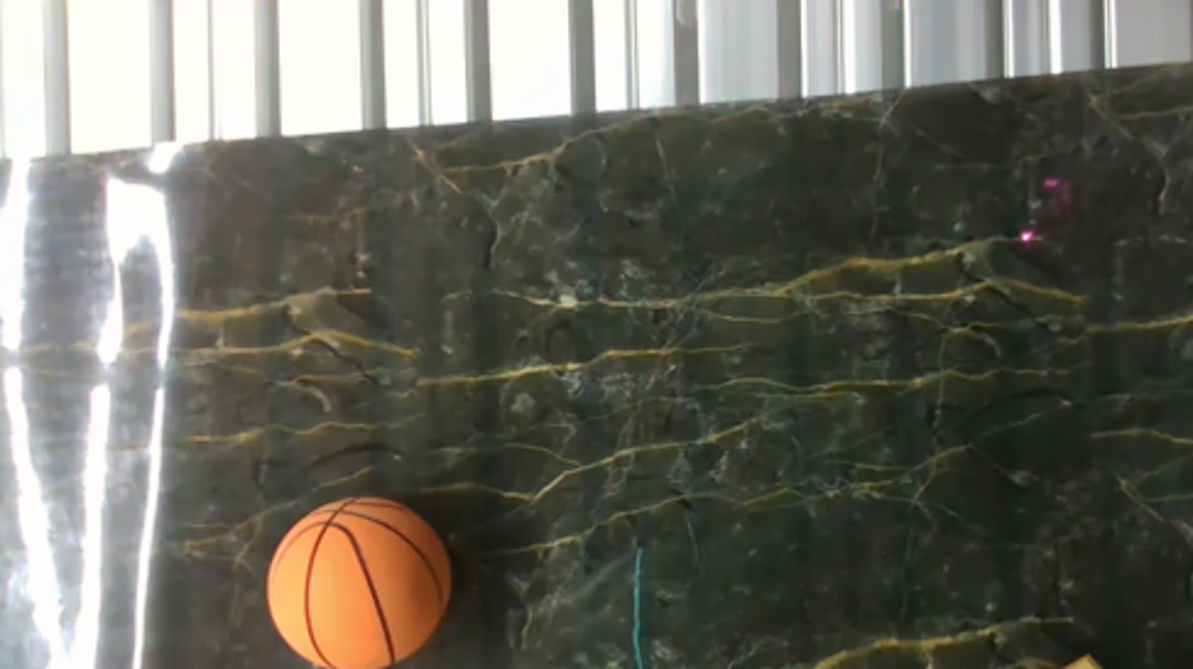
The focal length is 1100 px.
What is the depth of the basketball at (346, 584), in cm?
35.9
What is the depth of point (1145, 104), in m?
0.427
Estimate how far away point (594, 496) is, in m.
0.422
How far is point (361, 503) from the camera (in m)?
0.384
